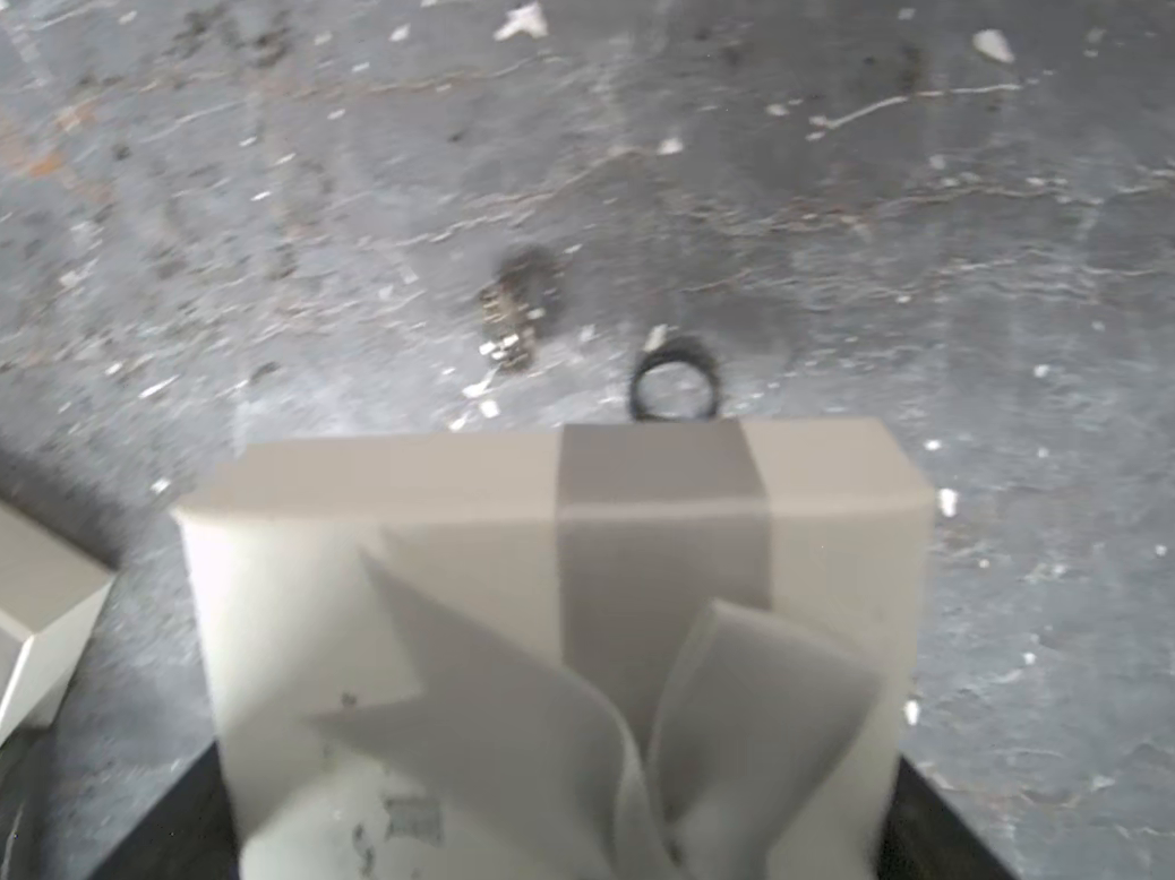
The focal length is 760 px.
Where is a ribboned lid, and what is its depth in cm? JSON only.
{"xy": [418, 500], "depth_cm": 7.3}
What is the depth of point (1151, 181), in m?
0.182
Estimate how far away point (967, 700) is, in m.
0.206
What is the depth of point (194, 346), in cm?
21.0
